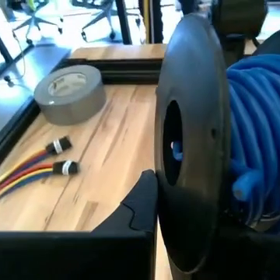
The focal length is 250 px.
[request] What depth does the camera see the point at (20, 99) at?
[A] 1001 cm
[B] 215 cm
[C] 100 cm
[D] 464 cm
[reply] [B] 215 cm
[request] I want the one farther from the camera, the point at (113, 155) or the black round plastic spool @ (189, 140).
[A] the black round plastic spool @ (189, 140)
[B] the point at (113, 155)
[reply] [B] the point at (113, 155)
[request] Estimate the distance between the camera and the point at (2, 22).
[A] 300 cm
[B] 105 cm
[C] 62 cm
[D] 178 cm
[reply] [A] 300 cm
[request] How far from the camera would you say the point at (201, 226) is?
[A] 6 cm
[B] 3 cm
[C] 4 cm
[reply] [A] 6 cm
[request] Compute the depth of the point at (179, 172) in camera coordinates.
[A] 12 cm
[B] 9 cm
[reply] [B] 9 cm
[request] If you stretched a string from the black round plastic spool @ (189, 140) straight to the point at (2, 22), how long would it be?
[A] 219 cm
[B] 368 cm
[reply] [B] 368 cm
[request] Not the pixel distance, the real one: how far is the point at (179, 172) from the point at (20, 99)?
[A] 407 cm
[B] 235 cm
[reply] [B] 235 cm
